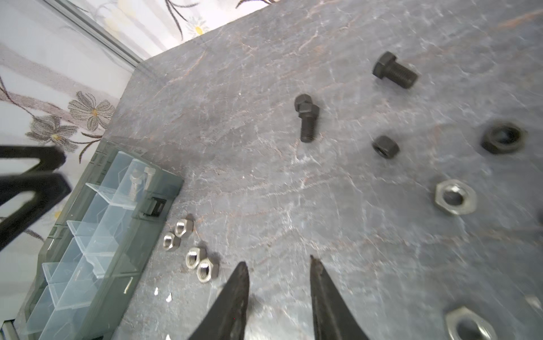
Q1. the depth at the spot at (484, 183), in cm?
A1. It's about 15.1 centimeters away.

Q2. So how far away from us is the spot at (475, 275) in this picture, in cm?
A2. I'd estimate 13.7 centimeters.

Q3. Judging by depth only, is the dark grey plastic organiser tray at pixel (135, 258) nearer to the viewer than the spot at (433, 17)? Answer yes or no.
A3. No

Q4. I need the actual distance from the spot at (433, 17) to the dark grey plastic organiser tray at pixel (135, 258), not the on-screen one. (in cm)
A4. Just about 48.1 centimeters.

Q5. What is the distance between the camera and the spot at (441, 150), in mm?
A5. I'd say 171 millimeters.

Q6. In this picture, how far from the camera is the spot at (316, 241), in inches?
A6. That's 7.6 inches.

